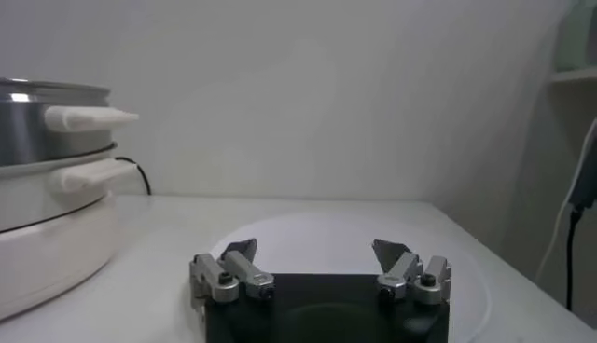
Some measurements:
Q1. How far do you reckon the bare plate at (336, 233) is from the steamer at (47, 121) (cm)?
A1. 38

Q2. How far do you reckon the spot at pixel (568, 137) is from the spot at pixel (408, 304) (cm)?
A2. 76

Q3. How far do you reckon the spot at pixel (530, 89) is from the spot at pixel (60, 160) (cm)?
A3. 82

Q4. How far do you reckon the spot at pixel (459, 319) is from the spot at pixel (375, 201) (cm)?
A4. 42

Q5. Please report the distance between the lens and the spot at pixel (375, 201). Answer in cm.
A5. 69

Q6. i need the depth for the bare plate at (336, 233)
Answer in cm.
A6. 48

